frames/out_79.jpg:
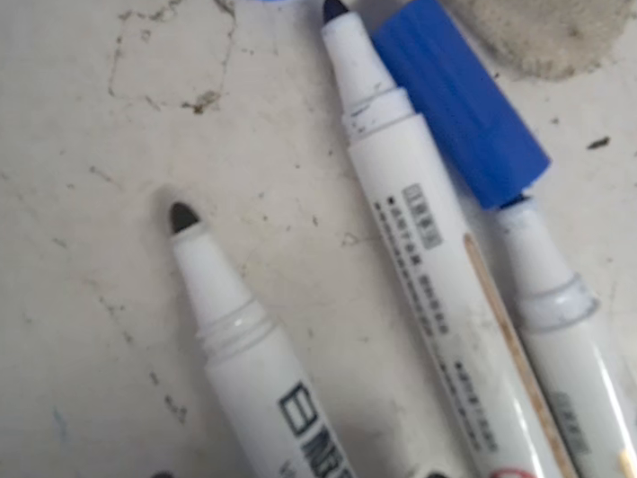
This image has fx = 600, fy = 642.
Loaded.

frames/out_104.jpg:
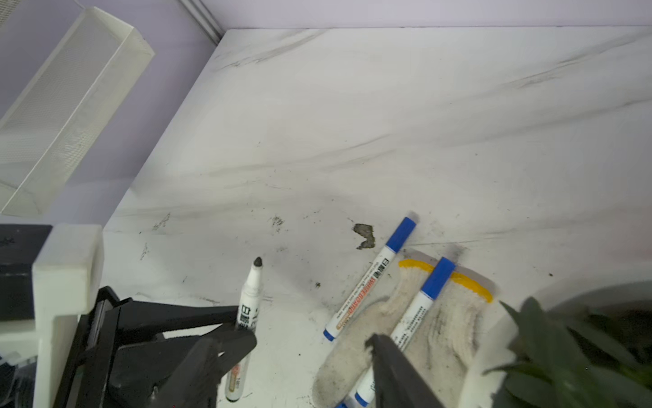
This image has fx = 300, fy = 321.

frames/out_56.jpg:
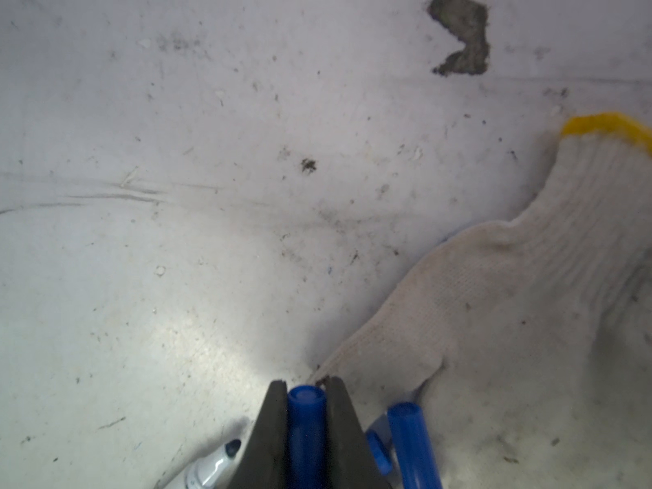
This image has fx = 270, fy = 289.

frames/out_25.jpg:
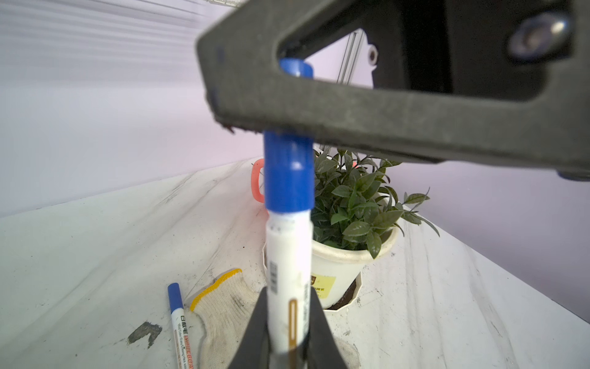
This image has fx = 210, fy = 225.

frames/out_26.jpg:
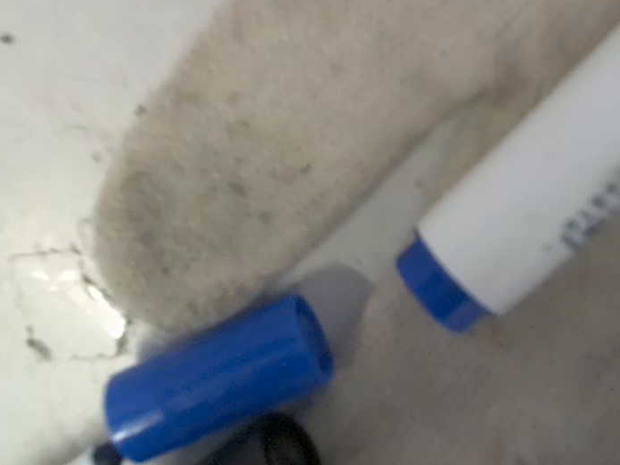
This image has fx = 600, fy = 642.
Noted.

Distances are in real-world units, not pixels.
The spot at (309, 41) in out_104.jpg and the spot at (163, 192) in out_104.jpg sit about 37.2 centimeters from each other.
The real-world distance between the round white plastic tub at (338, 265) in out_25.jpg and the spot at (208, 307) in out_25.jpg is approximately 17.2 centimeters.
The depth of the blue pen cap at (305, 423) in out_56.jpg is 7.8 centimeters.
